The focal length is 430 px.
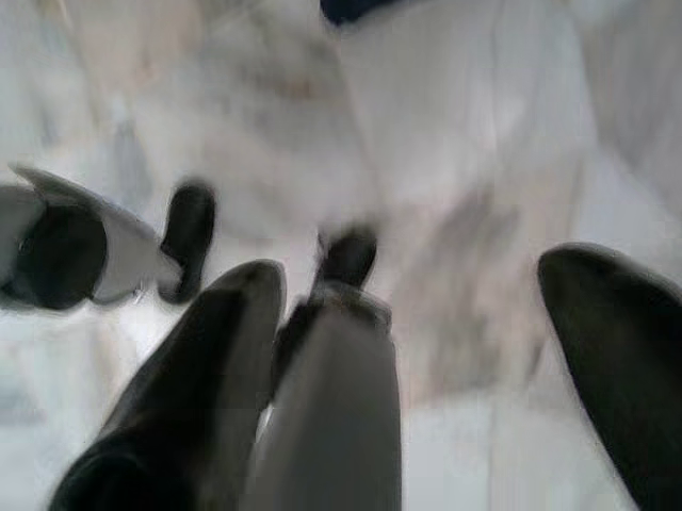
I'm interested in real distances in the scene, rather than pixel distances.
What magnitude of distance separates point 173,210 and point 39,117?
0.845ft

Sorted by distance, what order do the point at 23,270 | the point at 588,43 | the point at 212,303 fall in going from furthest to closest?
the point at 588,43 → the point at 23,270 → the point at 212,303

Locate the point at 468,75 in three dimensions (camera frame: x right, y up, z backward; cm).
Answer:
(17.7, 24.4, -59.6)

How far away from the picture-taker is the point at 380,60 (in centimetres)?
59.7

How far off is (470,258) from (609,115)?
0.897 ft

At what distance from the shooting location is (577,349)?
0.280ft

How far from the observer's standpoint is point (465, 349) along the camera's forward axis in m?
0.645

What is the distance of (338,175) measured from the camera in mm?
622

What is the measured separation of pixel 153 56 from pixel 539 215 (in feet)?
1.955

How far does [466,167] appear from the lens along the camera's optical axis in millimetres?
611

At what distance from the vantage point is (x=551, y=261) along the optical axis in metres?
0.094

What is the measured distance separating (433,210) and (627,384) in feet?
1.845

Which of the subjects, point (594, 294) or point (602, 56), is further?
point (602, 56)

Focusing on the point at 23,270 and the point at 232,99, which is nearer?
the point at 23,270

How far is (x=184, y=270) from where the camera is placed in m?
0.592

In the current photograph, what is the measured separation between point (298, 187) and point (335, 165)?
62 millimetres

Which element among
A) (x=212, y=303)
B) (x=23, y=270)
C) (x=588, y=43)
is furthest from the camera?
(x=588, y=43)

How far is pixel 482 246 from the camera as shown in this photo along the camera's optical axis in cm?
62.3

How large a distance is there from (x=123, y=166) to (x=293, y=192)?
0.851 ft

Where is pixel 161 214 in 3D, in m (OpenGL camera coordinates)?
(-0.270, 0.054, -0.649)

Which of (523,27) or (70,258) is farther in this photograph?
(523,27)

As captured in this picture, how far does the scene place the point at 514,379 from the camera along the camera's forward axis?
2.121 ft

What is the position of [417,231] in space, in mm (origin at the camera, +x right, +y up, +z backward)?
(111, 28, -626)
